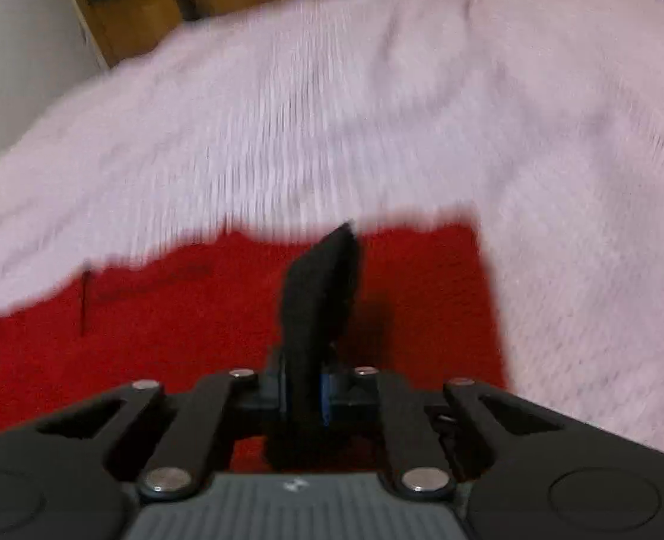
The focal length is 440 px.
Of the two, the spot at pixel (549, 327) and the spot at pixel (155, 128), the one nearest the camera is the spot at pixel (549, 327).
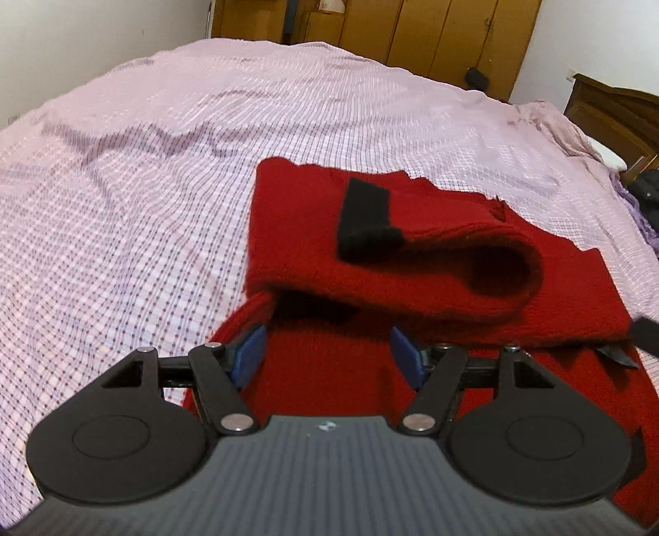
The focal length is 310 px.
Of the two, the spot at pixel (376, 381) and the spot at pixel (354, 83), the one nearest the camera is the spot at pixel (376, 381).
